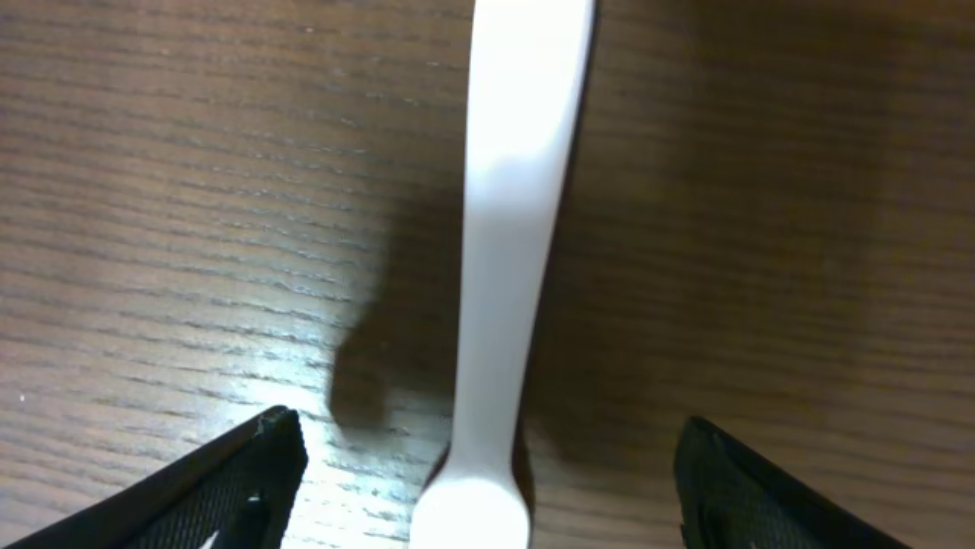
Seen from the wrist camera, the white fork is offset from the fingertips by 0.009 metres right.
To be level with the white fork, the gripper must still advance 0.034 metres.
